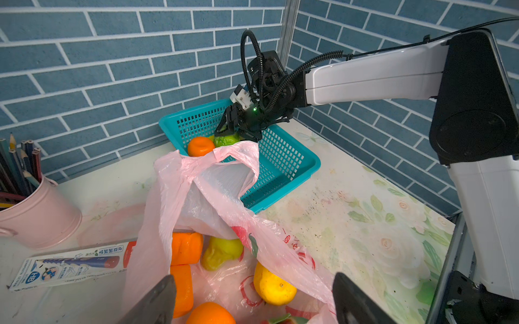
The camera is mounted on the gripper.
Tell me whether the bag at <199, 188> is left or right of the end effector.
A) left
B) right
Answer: A) left
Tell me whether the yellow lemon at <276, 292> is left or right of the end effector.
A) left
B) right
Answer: B) right
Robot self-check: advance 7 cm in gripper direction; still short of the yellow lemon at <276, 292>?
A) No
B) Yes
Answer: B) Yes
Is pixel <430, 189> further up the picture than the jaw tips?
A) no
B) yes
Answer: B) yes
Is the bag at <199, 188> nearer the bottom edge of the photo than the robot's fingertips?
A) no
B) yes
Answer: A) no
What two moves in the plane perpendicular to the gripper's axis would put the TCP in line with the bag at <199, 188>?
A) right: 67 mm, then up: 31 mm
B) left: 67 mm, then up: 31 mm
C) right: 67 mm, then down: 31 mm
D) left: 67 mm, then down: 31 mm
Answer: D) left: 67 mm, then down: 31 mm
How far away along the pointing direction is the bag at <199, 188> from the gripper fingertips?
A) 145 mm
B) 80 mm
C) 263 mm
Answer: A) 145 mm
